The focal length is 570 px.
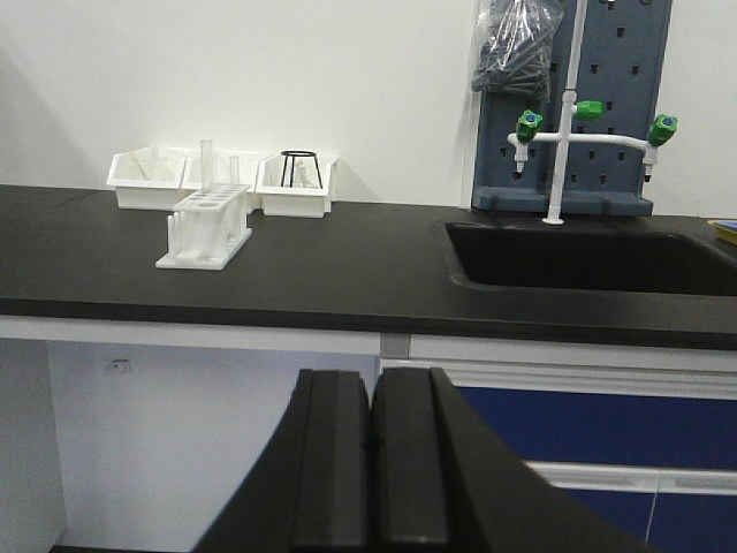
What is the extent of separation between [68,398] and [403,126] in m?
0.956

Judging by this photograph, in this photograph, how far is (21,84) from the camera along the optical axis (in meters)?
1.392

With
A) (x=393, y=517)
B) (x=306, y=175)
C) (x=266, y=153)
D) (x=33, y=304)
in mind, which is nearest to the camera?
(x=393, y=517)

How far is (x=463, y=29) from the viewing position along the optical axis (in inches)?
52.18

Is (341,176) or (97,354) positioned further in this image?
(341,176)

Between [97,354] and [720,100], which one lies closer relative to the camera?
[97,354]

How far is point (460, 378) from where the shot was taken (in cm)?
75.9

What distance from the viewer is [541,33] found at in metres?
1.254

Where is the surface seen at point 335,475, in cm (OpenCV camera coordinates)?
(-0.5, 3.2, 8.5)

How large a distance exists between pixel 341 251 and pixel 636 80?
0.834 metres

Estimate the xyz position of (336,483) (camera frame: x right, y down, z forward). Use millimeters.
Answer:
(-4, 32, 83)

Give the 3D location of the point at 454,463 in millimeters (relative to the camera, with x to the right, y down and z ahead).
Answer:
(13, 31, 86)

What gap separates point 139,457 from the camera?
1.235 m

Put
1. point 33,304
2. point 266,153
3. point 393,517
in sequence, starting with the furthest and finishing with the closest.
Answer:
point 266,153 > point 33,304 > point 393,517

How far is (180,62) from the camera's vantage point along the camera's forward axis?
1366 millimetres

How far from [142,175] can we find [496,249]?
80.7 centimetres

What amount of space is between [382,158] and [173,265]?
2.267 feet

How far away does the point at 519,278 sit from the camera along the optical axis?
49.31 inches

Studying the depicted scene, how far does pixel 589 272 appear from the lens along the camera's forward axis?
1.243 metres

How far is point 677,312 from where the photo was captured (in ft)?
2.543

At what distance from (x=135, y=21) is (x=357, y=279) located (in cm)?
92.6

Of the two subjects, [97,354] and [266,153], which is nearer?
[97,354]

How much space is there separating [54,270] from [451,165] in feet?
2.995
